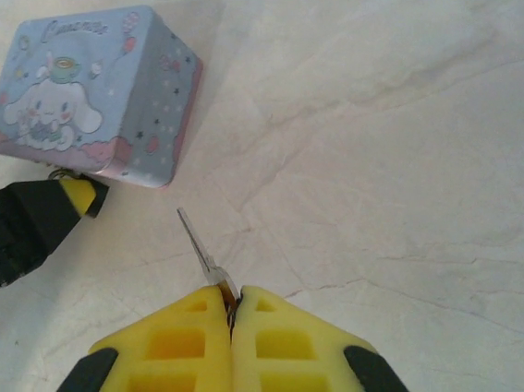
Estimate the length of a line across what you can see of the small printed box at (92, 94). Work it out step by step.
Physical size ~ 12.7 cm
Opposite edges: (76, 169), (111, 10)
Size in pixels = sqrt((111 - 76)**2 + (169 - 10)**2) = 163 px
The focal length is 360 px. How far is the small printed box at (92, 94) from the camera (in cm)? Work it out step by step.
Distance from the camera = focal length * physical size / size in pixels = 360 * 12.7 / 163 = 28.0 cm
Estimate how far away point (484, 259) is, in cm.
19.8
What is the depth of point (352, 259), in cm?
22.9
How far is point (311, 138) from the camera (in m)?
0.261
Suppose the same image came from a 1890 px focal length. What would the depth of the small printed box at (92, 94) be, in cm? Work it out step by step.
Distance from the camera = focal length * physical size / size in pixels = 1890 * 12.7 / 163 = 147.3 cm
